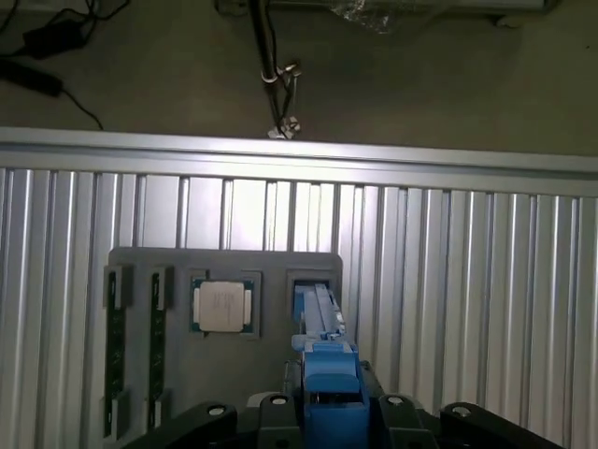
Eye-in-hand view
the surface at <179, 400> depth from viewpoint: 317 millimeters
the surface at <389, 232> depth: 334 millimeters
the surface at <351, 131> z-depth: 1171 millimeters
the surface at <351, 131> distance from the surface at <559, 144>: 684 millimeters
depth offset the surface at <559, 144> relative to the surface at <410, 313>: 857 millimeters
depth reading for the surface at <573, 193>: 337 millimeters
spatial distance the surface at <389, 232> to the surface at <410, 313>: 76 millimeters
